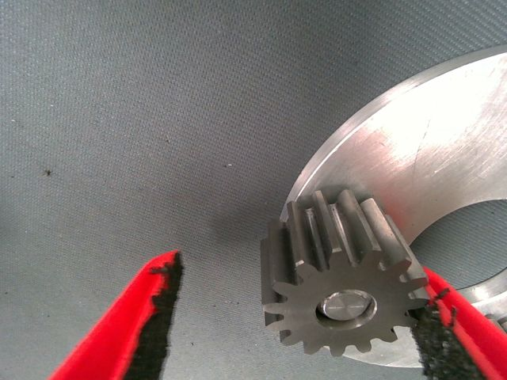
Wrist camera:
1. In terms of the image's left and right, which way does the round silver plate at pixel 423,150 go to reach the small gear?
left
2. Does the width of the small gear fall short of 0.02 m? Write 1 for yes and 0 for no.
0
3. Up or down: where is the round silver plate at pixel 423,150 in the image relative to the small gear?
up
